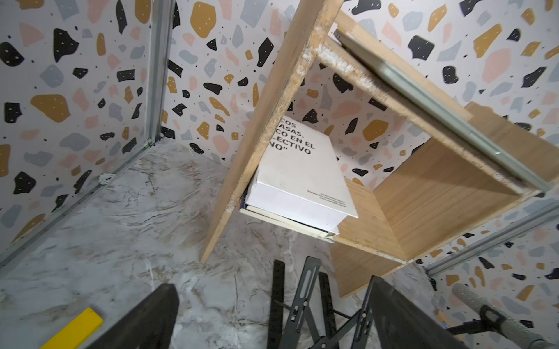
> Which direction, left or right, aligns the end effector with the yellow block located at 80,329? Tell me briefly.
Left for the yellow block located at 80,329.
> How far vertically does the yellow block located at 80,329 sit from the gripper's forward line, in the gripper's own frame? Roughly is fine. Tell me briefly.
215 mm down relative to the gripper axis.
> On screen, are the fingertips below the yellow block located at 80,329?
No.
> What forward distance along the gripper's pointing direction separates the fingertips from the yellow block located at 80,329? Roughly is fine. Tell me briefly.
Roughly 100 mm ahead of the tips.
